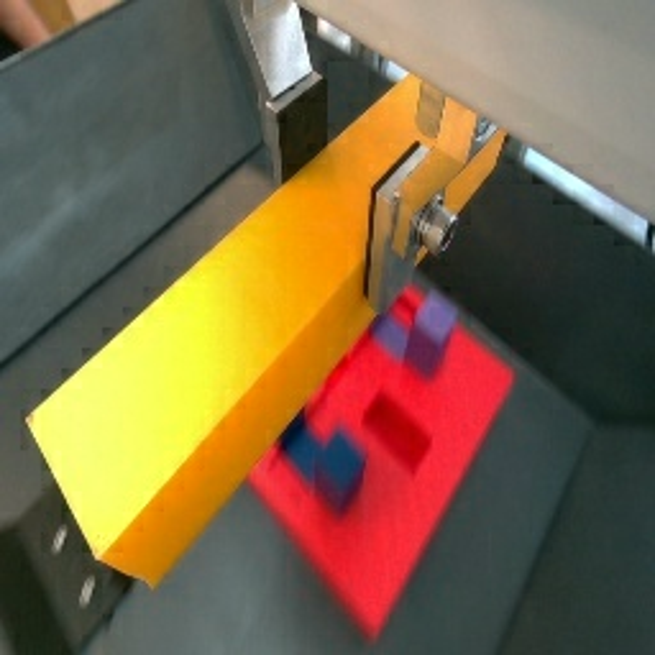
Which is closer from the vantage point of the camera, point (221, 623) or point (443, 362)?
point (221, 623)

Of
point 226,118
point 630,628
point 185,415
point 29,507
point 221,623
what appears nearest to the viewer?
point 185,415

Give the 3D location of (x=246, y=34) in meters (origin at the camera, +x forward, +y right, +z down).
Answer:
(0.129, -0.024, -0.071)

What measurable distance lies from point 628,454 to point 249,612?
0.381m

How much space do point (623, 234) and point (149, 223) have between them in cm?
53.8

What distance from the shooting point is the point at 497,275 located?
435 millimetres

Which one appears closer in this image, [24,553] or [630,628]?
[630,628]

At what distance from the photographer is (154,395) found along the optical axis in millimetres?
118

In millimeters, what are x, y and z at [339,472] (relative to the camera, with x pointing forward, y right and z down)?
(306, 14, 83)

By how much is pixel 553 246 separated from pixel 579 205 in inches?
1.52

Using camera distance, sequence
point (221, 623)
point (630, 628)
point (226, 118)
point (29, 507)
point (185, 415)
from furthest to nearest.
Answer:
1. point (226, 118)
2. point (29, 507)
3. point (221, 623)
4. point (630, 628)
5. point (185, 415)

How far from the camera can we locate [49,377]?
1.516 feet

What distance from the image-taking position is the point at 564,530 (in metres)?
0.377

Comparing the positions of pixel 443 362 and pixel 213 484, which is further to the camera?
pixel 443 362

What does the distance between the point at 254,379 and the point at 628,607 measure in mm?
353

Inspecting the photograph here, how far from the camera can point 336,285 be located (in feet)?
0.449

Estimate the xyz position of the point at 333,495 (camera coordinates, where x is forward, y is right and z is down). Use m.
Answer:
(0.314, 0.011, 0.099)

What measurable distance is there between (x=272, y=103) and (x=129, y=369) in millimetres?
84

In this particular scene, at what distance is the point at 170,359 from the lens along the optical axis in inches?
4.83

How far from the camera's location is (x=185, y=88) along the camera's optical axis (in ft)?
1.844

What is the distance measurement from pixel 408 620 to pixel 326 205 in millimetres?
320

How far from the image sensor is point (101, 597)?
360 mm

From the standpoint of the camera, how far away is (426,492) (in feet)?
1.152
